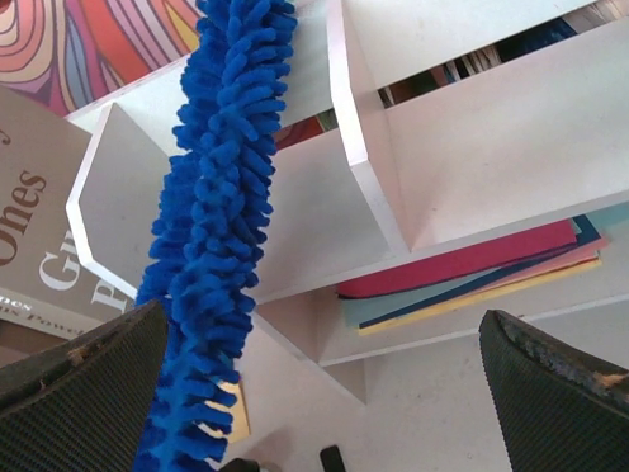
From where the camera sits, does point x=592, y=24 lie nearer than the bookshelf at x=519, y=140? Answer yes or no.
No.
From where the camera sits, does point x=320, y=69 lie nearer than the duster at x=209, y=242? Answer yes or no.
No.
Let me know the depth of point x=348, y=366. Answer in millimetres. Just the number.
523
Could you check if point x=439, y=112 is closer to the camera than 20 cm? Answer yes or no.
No.
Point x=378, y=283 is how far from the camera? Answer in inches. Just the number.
17.9
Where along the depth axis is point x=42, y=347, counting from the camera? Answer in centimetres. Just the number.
36.1
